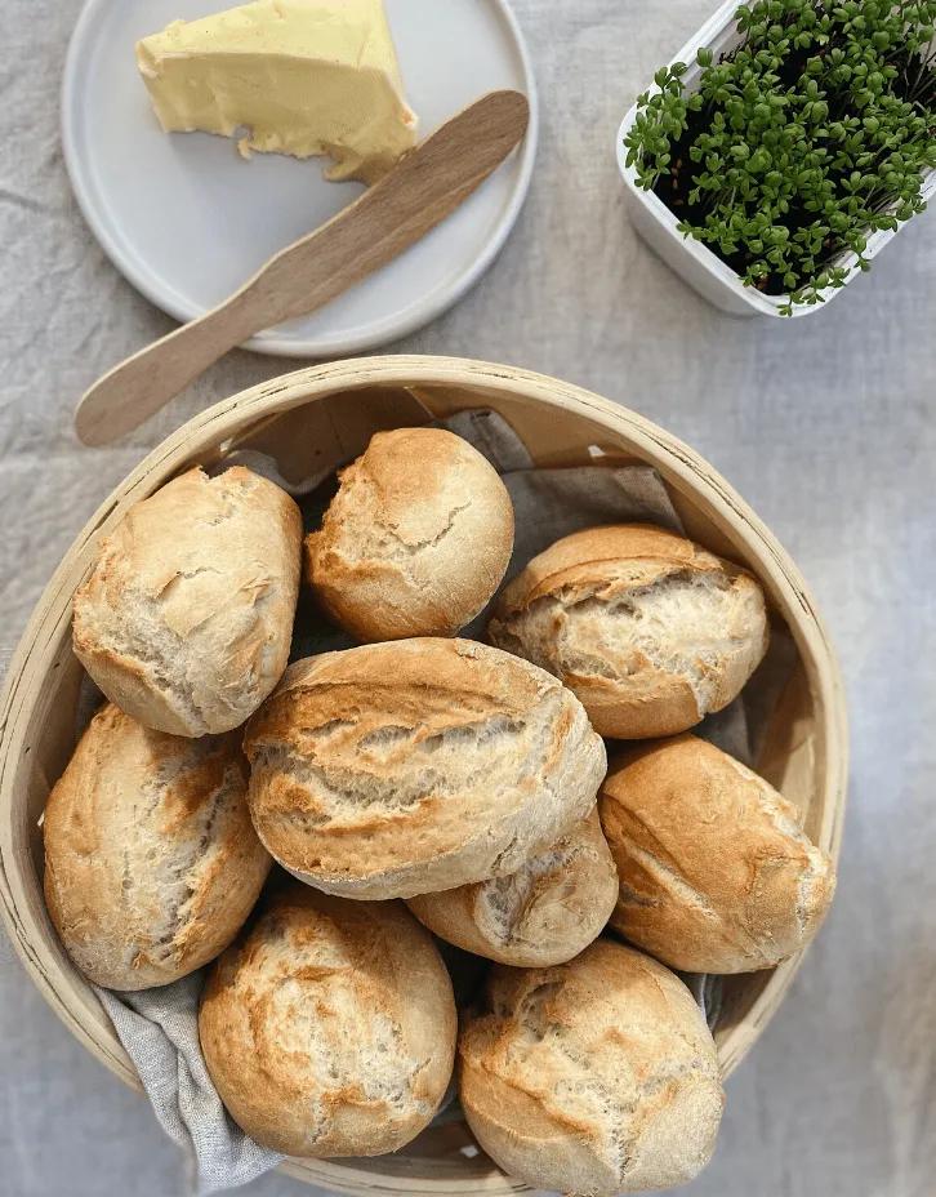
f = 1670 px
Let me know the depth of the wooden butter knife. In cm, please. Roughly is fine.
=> about 52 cm
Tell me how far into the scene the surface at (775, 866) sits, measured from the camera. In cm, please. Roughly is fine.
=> about 46 cm
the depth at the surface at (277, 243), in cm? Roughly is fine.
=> about 54 cm
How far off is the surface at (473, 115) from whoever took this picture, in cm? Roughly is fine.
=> about 52 cm
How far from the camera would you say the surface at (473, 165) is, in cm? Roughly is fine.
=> about 53 cm
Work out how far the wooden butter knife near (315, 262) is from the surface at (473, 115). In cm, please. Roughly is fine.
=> about 7 cm
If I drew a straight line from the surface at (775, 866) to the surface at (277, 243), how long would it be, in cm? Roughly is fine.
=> about 25 cm
